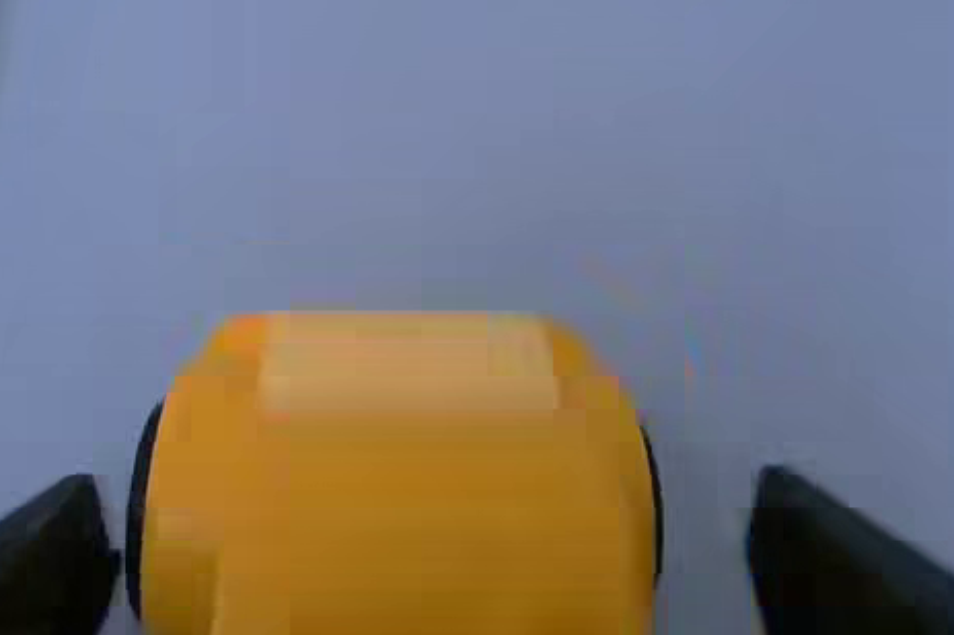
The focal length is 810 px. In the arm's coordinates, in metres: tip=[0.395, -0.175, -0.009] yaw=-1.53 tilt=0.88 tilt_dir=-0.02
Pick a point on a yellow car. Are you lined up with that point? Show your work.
Yellow car: at (399, 541)
Going straight down, the gripper lands at: (429, 516)
Error right in the image ~ -0.004 m
Error up in the image ~ -0.004 m
Image right, in the arm's axes = (cos(yaw), sin(yaw)) = (cos(-1.53), sin(-1.53)) = (0.041, -0.999)
Image up, in the arm's axes = (-sin(yaw), cos(yaw)) = (0.999, 0.041)
Move = error right * image right + error up * image up = -0.004 * (0.041, -0.999) + (-0.004) * (0.999, 0.041) = (-0.004, 0.004) m
Goal = tip + move = (0.395, -0.175) + (-0.004, 0.004) = (0.391, -0.171) m
Distance to move = sqrt((-0.004)**2 + 0.004**2) = 0.006 m
Lined up (within 0.02 m)? 0.006 < 0.02, so yes
